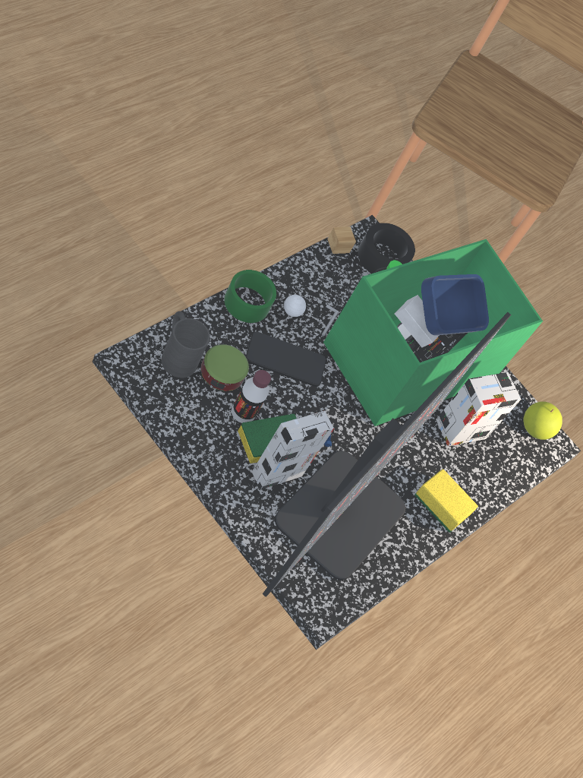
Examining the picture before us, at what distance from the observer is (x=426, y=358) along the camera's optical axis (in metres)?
2.38

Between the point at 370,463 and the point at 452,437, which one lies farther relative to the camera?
the point at 452,437

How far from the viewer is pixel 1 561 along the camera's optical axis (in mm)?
2882

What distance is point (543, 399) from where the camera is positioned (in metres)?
3.63

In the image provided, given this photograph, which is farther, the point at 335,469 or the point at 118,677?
the point at 118,677

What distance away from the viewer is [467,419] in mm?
2356

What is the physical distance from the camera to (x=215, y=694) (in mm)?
2874

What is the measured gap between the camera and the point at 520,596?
3261mm

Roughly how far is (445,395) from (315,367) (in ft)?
0.96

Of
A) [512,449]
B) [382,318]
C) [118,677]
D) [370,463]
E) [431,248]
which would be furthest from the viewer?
[431,248]

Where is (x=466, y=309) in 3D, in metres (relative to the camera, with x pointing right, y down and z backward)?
(0.334, -0.151, -2.414)

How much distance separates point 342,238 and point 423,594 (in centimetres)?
104.3

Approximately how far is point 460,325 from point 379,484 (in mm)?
343

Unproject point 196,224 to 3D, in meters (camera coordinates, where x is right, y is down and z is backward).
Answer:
(-0.269, -0.464, -3.573)

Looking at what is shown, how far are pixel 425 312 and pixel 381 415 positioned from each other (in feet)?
0.69

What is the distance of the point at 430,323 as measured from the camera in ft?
7.64

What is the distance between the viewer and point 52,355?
3.21m
